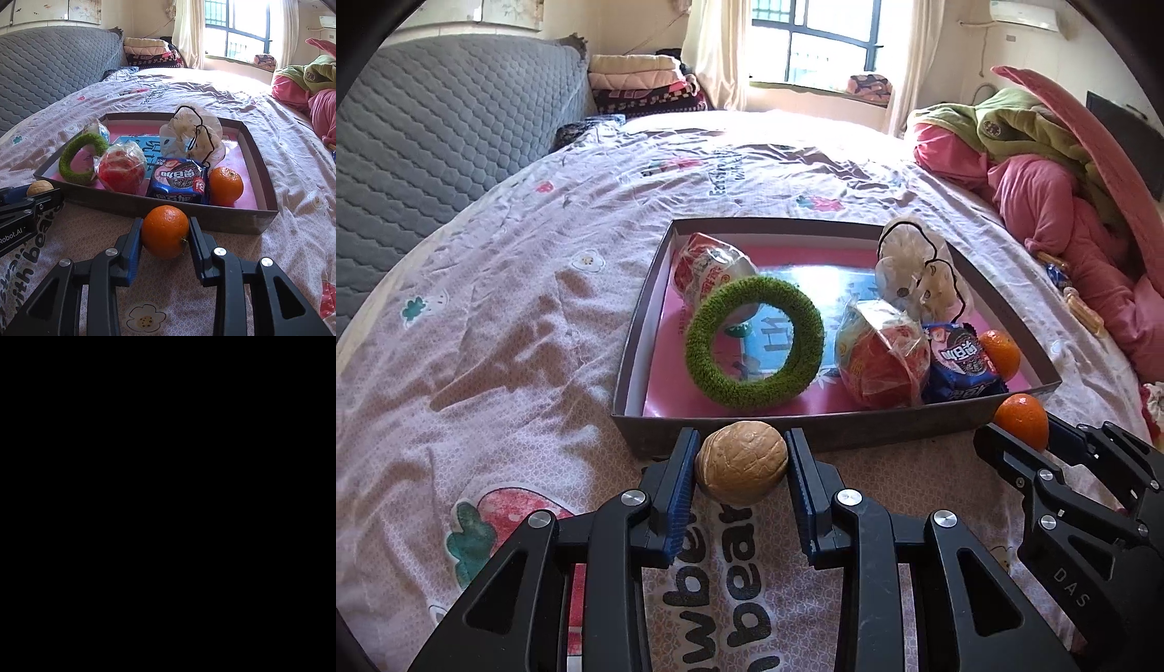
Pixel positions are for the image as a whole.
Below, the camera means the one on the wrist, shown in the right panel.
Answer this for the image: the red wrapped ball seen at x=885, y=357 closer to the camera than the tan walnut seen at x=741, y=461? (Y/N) N
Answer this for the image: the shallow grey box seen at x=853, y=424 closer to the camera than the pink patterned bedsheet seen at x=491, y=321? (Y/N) Y
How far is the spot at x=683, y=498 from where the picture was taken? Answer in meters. approx. 0.086 m
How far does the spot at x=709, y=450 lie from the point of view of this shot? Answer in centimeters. approx. 10.1 cm
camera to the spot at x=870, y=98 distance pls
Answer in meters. approx. 1.995 m
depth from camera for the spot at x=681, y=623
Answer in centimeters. approx. 10.0 cm
